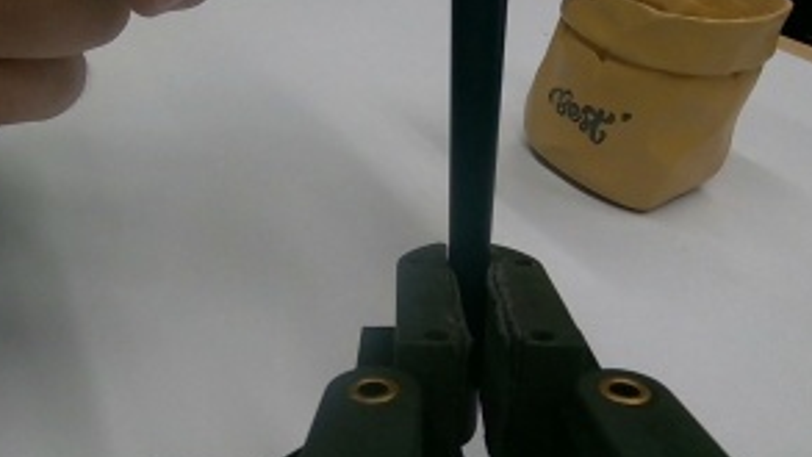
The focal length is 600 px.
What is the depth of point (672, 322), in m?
0.196
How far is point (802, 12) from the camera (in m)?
1.559
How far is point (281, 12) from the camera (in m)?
0.385
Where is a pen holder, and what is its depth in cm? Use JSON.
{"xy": [660, 51], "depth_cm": 20.2}
